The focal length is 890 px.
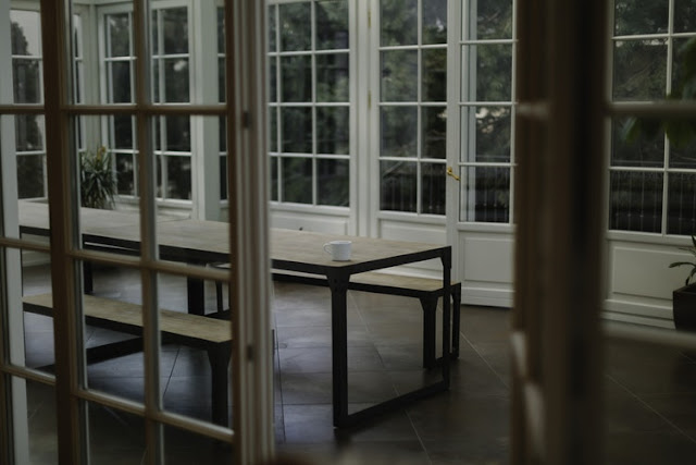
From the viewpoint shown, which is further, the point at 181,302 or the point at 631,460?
the point at 631,460

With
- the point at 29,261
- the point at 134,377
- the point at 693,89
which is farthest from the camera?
the point at 29,261

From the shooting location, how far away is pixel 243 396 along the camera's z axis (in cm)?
240

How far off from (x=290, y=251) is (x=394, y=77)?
319 centimetres

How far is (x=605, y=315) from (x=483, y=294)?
3.33ft

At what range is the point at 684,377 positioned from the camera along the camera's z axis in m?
5.12

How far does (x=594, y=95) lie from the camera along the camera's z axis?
1317 mm

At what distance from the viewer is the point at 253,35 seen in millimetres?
2328

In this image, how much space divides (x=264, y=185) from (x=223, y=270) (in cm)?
27

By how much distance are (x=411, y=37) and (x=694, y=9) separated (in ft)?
7.73

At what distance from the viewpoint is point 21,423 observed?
3.36 m

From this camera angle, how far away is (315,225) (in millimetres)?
8227

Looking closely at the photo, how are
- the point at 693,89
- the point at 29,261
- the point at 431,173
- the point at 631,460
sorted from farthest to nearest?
the point at 431,173, the point at 631,460, the point at 29,261, the point at 693,89

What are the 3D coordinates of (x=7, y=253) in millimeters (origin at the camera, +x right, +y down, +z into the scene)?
(-1257, 76, 3283)

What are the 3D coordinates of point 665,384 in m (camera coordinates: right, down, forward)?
(1.76, 0.85, 4.95)

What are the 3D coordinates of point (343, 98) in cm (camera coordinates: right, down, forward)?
(-4, -121, 804)

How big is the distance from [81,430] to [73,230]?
67 cm

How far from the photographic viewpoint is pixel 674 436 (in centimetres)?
414

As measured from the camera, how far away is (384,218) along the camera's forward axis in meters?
7.73

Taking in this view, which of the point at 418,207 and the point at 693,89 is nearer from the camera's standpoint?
the point at 693,89

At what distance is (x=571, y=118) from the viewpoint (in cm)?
132

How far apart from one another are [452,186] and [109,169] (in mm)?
4419

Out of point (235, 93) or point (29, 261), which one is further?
point (29, 261)
